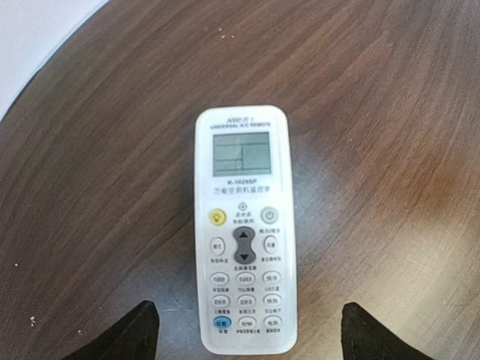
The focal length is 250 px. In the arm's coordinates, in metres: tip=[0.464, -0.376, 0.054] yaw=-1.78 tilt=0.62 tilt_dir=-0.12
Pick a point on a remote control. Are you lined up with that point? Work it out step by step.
Remote control: pixel (244, 193)
Spot straight below the gripper: (251, 306)
Gap right in the picture: about -0.005 m
Gap up in the picture: about 0.055 m
Picture right, in the arm's axes = (cos(yaw), sin(yaw)) = (cos(-1.78), sin(-1.78)) = (-0.208, -0.978)
Picture up, in the arm's axes = (-sin(yaw), cos(yaw)) = (0.978, -0.208)
Move = gap right * picture right + gap up * picture up = -0.005 * (-0.208, -0.978) + 0.055 * (0.978, -0.208) = (0.055, -0.007) m
New position = tip + move = (0.464, -0.376) + (0.055, -0.007) = (0.519, -0.383) m
Distance to move = sqrt(0.055^2 + (-0.007)^2) = 0.055 m
Lined up (within 0.02 m)? 0.055 >= 0.02, so no
